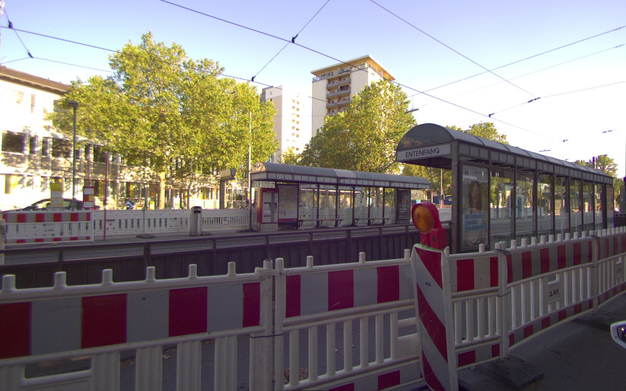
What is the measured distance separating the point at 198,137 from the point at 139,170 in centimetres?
1106

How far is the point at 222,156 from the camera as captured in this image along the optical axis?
32955mm

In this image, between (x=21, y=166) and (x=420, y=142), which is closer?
(x=420, y=142)

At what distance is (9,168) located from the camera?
2912cm

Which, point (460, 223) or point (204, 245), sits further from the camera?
point (204, 245)

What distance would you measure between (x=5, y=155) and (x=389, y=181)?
34.0 m

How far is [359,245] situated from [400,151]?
139 inches

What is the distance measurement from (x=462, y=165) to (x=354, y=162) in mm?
39595

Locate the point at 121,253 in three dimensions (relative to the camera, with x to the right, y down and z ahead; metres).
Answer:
(-5.41, 1.48, 8.94)

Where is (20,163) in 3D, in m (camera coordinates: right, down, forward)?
(-27.37, -3.07, 29.83)

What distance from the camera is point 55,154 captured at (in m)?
32.3

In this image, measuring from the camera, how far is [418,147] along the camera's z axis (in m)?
7.46

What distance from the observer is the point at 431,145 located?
7183 mm

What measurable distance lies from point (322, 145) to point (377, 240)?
1819 inches

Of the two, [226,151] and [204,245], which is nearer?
[204,245]

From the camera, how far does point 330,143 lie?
50.9m

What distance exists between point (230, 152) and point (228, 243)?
24044 mm

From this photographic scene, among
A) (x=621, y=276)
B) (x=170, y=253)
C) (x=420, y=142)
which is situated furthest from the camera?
(x=170, y=253)

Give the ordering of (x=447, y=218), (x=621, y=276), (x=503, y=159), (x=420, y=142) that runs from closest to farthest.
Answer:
(x=621, y=276) → (x=447, y=218) → (x=420, y=142) → (x=503, y=159)

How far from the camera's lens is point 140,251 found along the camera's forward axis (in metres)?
9.28

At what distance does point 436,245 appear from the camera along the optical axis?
21.2 ft

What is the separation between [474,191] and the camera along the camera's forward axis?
7258 mm

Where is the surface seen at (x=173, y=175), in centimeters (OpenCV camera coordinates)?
(-1584, -237, 3600)
